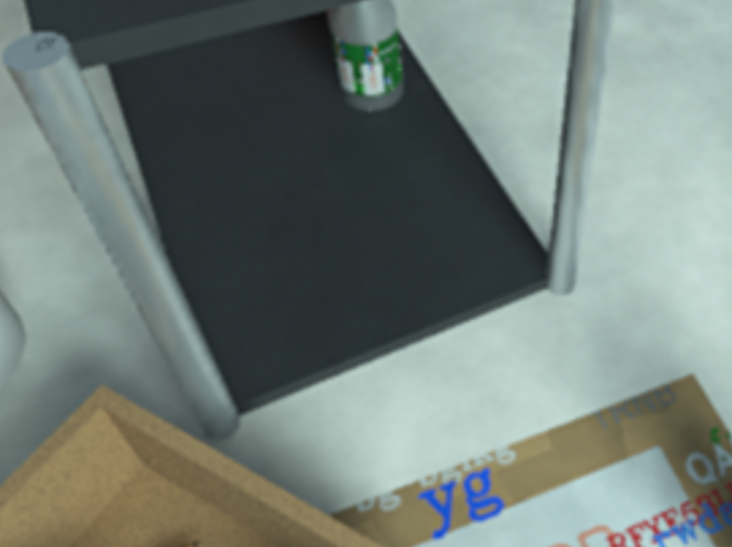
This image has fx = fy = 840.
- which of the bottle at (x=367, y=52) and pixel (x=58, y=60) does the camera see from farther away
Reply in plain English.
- Between the bottle at (x=367, y=52) and pixel (x=58, y=60), the one lying at greater depth is the bottle at (x=367, y=52).
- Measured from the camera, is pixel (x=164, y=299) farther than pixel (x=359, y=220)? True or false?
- false
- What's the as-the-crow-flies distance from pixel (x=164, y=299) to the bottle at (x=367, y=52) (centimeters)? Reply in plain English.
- Measured in 3D, the distance from pixel (x=164, y=299) to the bottle at (x=367, y=52) is 29 cm.
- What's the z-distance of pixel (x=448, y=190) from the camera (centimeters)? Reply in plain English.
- Along the camera's viewing axis, pixel (x=448, y=190) is 63 cm out.
